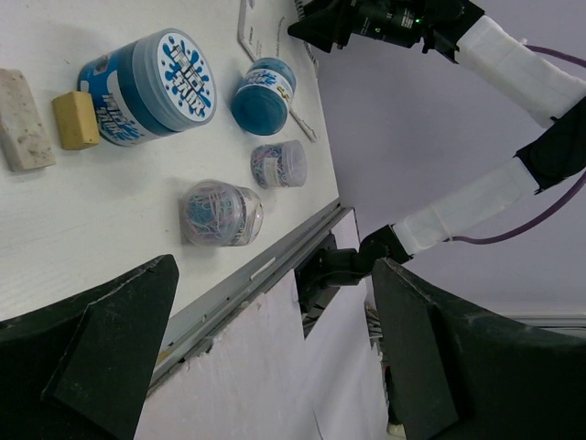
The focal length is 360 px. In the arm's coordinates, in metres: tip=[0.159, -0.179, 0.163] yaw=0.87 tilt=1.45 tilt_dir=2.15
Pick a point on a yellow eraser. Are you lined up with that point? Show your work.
Yellow eraser: at (74, 105)
Where the gripper would land, going straight down: (43, 290)
Error right in the image ≈ -0.024 m (as if seen from straight overhead; perspective puts the point's pixel right of the landing spot)
Error up in the image ≈ 0.107 m
Image right, in the arm's axes = (cos(yaw), sin(yaw)) = (cos(0.87), sin(0.87)) = (0.645, 0.764)
Image up, in the arm's axes = (-sin(yaw), cos(yaw)) = (-0.764, 0.645)
Move = error right × image right + error up × image up = -0.024 × (0.645, 0.764) + 0.107 × (-0.764, 0.645) = (-0.097, 0.051) m
New position = tip + move = (0.159, -0.179) + (-0.097, 0.051) = (0.062, -0.128) m
Distance to move = √((-0.097)² + 0.051²) = 0.110 m
Lined up (within 0.02 m)? 0.110 ≥ 0.02, so no
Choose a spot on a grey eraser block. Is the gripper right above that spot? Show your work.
Grey eraser block: at (25, 144)
Where the gripper would land, going straight down: (43, 290)
Error right in the image ≈ -0.038 m
Error up in the image ≈ 0.073 m
Image right, in the arm's axes = (cos(yaw), sin(yaw)) = (cos(0.87), sin(0.87)) = (0.645, 0.764)
Image up, in the arm's axes = (-sin(yaw), cos(yaw)) = (-0.764, 0.645)
Move = error right × image right + error up × image up = -0.038 × (0.645, 0.764) + 0.073 × (-0.764, 0.645) = (-0.080, 0.018) m
New position = tip + move = (0.159, -0.179) + (-0.080, 0.018) = (0.079, -0.161) m
Distance to move = √((-0.080)² + 0.018²) = 0.082 m
Lined up (within 0.02 m)? 0.082 ≥ 0.02, so no
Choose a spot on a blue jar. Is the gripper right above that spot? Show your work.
Blue jar: at (151, 87)
Where the gripper would land, going straight down: (43, 290)
Error right in the image ≈ -0.007 m (as if seen from straight overhead; perspective puts the point's pixel right of the landing spot)
Error up in the image ≈ 0.117 m
Image right, in the arm's axes = (cos(yaw), sin(yaw)) = (cos(0.87), sin(0.87)) = (0.645, 0.764)
Image up, in the arm's axes = (-sin(yaw), cos(yaw)) = (-0.764, 0.645)
Move = error right × image right + error up × image up = -0.007 × (0.645, 0.764) + 0.117 × (-0.764, 0.645) = (-0.094, 0.070) m
New position = tip + move = (0.159, -0.179) + (-0.094, 0.070) = (0.065, -0.109) m
Distance to move = √((-0.094)² + 0.070²) = 0.117 m
Lined up (within 0.02 m)? 0.117 ≥ 0.02, so no
